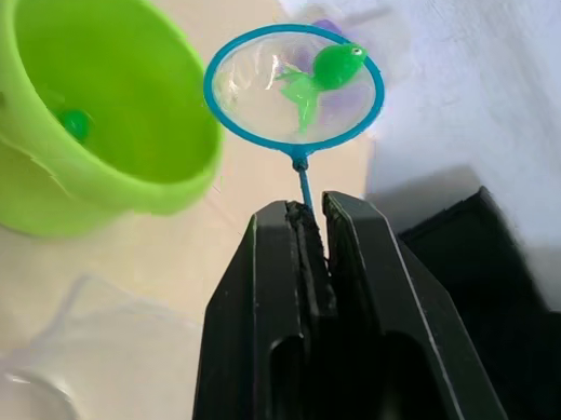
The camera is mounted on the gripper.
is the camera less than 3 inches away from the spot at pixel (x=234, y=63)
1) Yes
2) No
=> 2
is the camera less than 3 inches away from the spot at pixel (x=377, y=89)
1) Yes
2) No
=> 2
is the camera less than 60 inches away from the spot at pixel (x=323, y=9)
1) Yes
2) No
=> 1
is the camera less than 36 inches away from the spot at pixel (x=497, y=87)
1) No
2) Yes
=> 2
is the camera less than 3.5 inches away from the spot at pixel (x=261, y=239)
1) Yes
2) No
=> 1
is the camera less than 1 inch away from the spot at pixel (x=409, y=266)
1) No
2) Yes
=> 1
